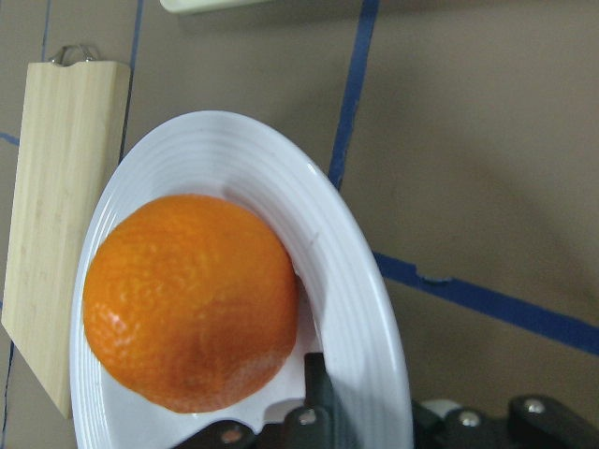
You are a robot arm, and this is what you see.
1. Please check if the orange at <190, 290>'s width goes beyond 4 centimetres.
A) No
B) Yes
B
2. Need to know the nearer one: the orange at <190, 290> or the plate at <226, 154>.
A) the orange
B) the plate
A
